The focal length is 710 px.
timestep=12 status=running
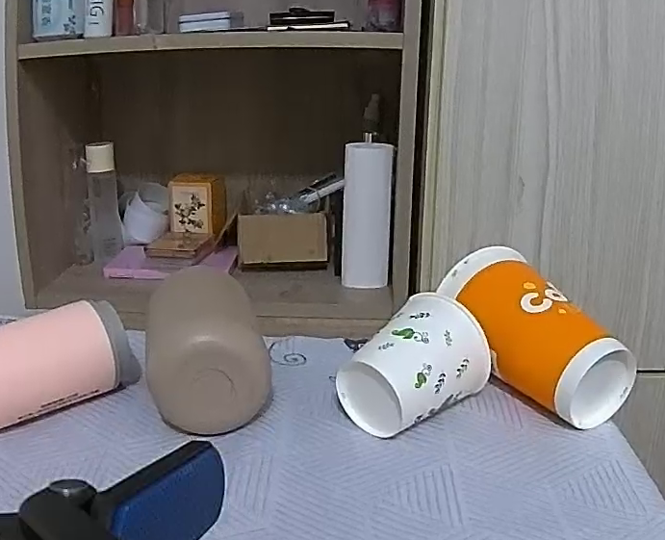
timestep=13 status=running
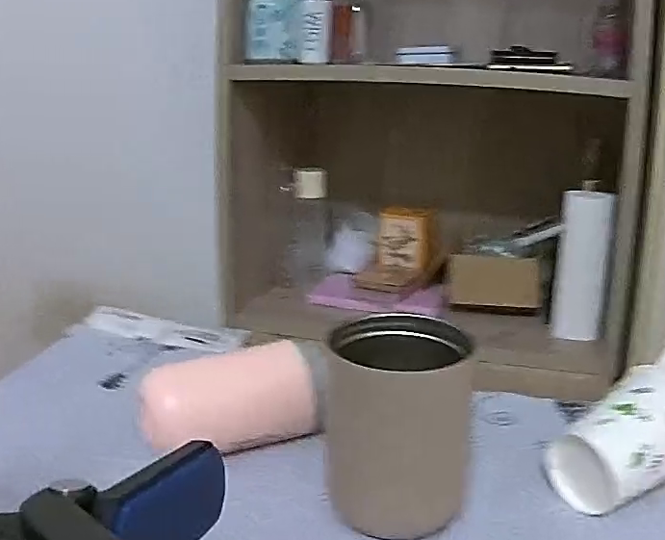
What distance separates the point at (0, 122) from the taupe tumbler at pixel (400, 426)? Approximately 1.379 m
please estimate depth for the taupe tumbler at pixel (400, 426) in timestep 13 Approximately 0.330 m
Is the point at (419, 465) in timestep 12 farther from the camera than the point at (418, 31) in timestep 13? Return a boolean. False
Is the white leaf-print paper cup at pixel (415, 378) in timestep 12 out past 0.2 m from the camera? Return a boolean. True
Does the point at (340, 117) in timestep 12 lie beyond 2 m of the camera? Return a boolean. False
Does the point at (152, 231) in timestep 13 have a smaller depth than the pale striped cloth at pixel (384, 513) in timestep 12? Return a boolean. False
